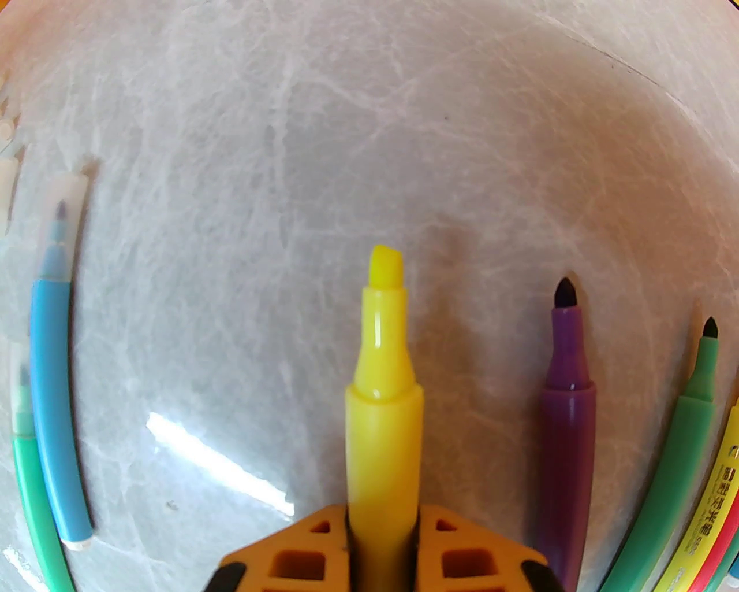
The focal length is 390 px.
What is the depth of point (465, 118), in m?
0.096
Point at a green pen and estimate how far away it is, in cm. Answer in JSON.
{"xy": [673, 481], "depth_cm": 8.2}
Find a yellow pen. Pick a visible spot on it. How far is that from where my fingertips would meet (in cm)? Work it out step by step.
Where the fingertips would meet: at (381, 509), depth ≈ 9.0 cm
Yellow pen: at (383, 398), depth ≈ 7.2 cm
Ahead = object depth - fingertip depth = 7.2 - 9.0 = -1.8 cm
Right of the fingertips ≈ 0.0 cm
Down from the fingertips ≈ -3.4 cm
Distance = √(ahead² + right² + down²) = √((-1.8)² + 0.0² + (-3.4)²) = 3.8 cm
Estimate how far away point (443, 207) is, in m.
0.096
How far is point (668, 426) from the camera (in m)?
0.093
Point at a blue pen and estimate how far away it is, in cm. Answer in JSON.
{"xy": [49, 296], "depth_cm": 8.8}
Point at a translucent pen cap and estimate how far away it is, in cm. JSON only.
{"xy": [65, 200], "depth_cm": 9.6}
